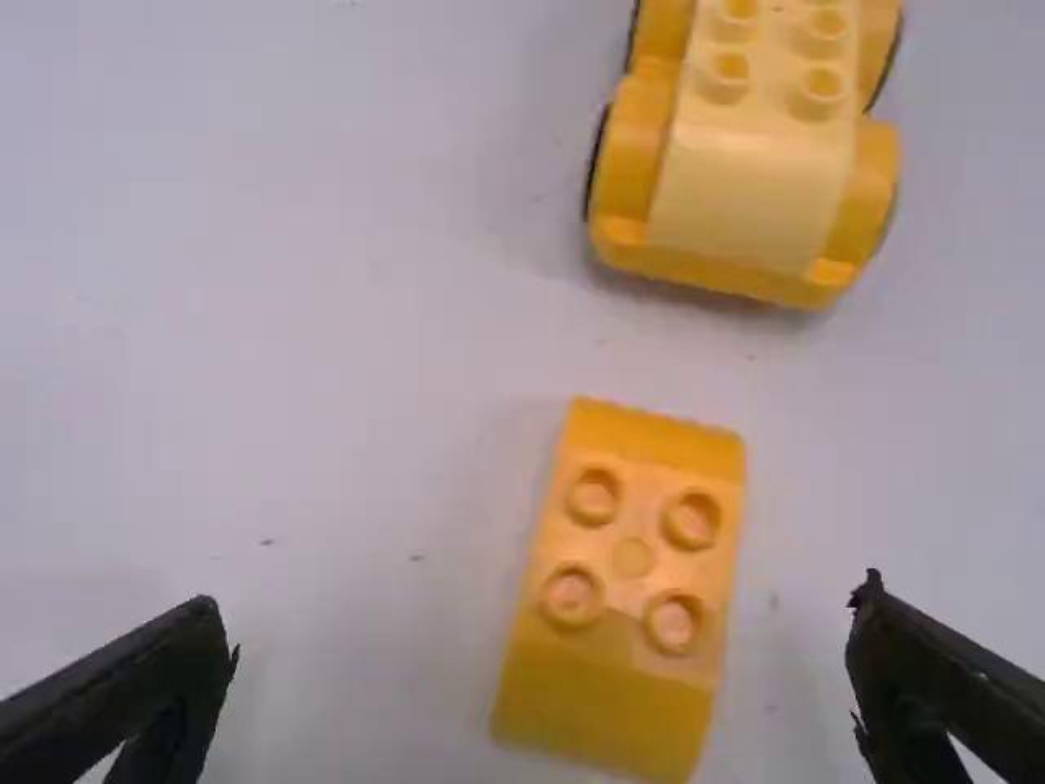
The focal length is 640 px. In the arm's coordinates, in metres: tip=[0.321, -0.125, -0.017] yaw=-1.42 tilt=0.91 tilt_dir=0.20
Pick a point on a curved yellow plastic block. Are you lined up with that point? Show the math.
Curved yellow plastic block: at (632, 614)
Spot straight below the gripper: (539, 629)
Error right in the image ≈ 0.013 m
Error up in the image ≈ 0.002 m
Image right, in the arm's axes = (cos(yaw), sin(yaw)) = (cos(-1.42), sin(-1.42)) = (0.150, -0.989)
Image up, in the arm's axes = (-sin(yaw), cos(yaw)) = (0.989, 0.150)
Move = error right × image right + error up × image up = 0.013 × (0.150, -0.989) + 0.002 × (0.989, 0.150) = (0.004, -0.013) m
Target = tip + move = (0.321, -0.125) + (0.004, -0.013) = (0.325, -0.138) m
Distance to move = √(0.004² + (-0.013)²) = 0.014 m
Lined up (within 0.02 m)? 0.014 < 0.02, so yes
